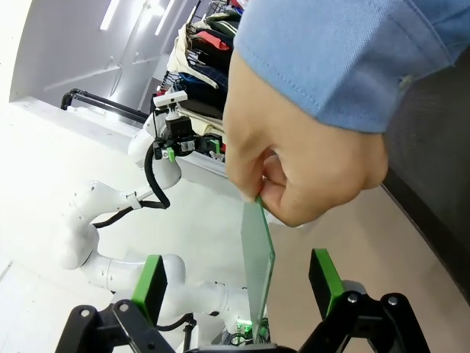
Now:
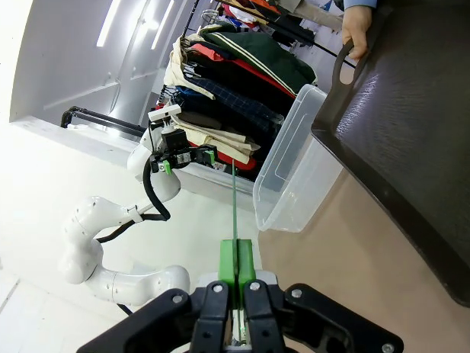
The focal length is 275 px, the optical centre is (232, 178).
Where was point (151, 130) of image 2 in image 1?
[155, 116]
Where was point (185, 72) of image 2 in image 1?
[189, 59]
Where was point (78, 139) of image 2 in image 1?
[78, 121]
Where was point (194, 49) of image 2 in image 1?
[200, 37]
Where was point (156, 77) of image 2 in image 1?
[158, 63]
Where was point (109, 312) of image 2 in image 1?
[101, 297]
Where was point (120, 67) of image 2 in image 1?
[123, 51]
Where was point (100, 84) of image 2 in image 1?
[101, 67]
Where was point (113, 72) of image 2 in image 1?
[116, 56]
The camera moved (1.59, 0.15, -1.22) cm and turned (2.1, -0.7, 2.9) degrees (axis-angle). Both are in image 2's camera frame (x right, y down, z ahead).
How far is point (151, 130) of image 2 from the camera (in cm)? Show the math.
In image 1: (155, 116)
Lens distortion: small
Corrected for the turn = (155, 116) rotated by (-2.1, 0.7, -2.9) degrees = (156, 131)
Disparity in x = 156 - 151 = 5 px, too small to triangulate
Depth by eye ≈ 64.2 cm
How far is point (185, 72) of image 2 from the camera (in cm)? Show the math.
In image 1: (189, 59)
Lens distortion: too large to triangulate
Depth by eye ≈ 164.2 cm
